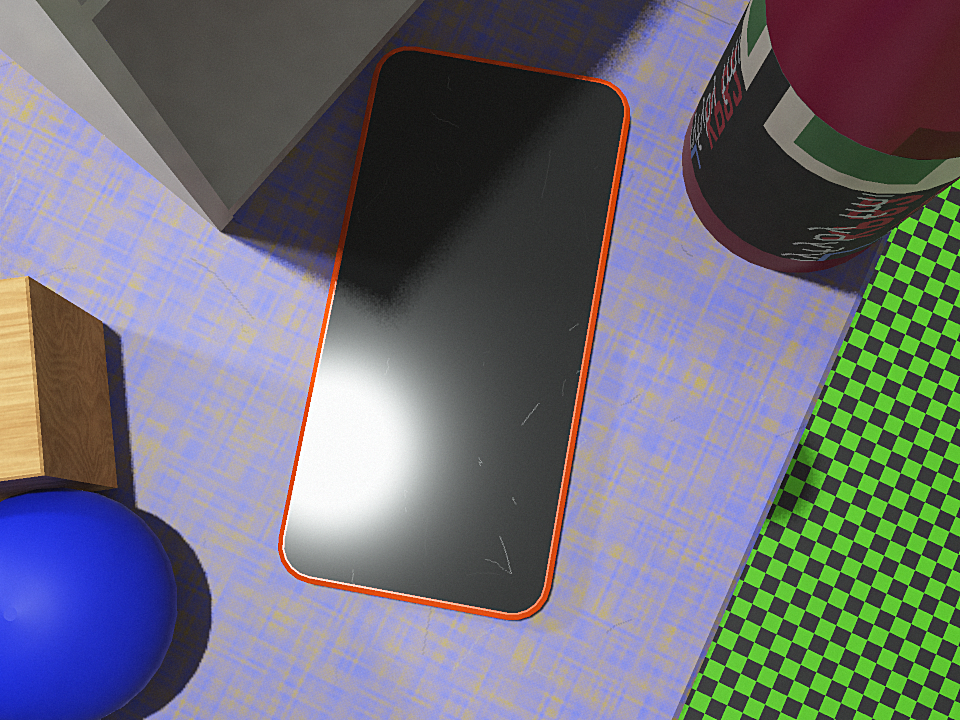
- Which of the phone @ <457, 334> and the spot at <812, 603> is the camera farther from?
- the spot at <812, 603>
- How far off is the ball @ <79, 605> from whoever took this picture? No need to be exact.
- roughly 0.29 metres
- Of the spot at <144, 442> and the spot at <77, 673>, which one is farther from the camera?
- the spot at <144, 442>
- From this vantage point, how far off is the spot at <169, 54>? No need to be exact.
- roughly 0.36 metres
- Please estimate how far the ball @ <79, 605> lies from the phone @ <457, 334>. No need to be exact.
- roughly 0.12 metres
- What distance separates the spot at <506, 139> from the camera? No need to be exact.
- roughly 0.36 metres
- camera to the spot at <800, 469> distance pls
No need to be exact.
- roughly 1.14 metres
- What depth would a depth sensor at the camera report for the spot at <787, 83>? No need to be exact.
- roughly 0.26 metres
